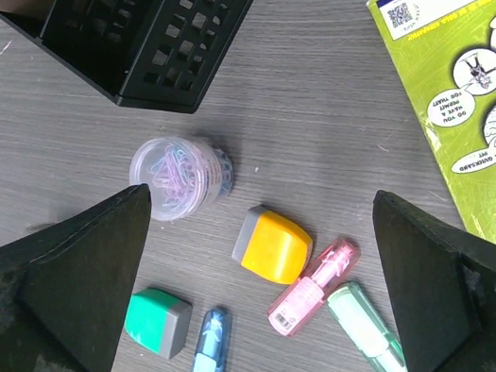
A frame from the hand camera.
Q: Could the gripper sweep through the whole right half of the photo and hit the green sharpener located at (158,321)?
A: no
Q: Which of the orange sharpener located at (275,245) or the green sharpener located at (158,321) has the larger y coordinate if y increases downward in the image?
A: the green sharpener
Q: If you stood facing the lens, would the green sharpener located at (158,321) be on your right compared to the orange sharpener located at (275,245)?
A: yes
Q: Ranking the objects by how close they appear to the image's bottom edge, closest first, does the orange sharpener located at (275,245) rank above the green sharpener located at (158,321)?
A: no
